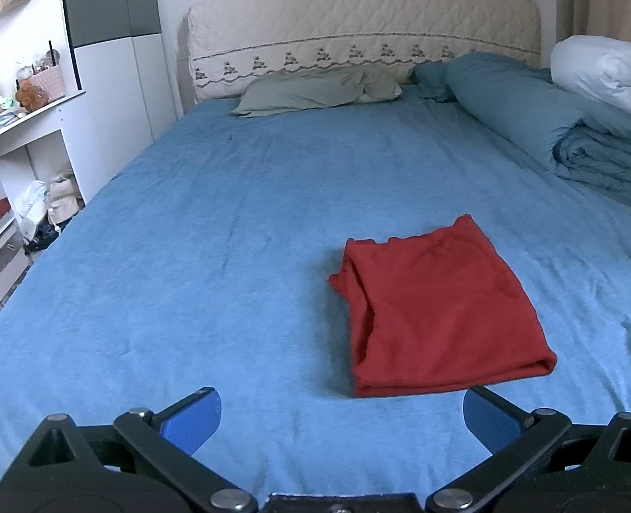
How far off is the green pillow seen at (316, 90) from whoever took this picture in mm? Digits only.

1390

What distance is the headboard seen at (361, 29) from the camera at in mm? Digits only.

1559

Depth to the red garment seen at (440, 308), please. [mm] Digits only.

393

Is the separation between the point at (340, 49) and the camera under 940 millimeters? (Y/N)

N

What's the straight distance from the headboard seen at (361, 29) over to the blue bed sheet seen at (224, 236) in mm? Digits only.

1455

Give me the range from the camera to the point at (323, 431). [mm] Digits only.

308

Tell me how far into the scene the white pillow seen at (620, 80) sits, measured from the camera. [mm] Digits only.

594

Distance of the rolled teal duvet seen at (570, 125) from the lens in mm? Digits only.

663

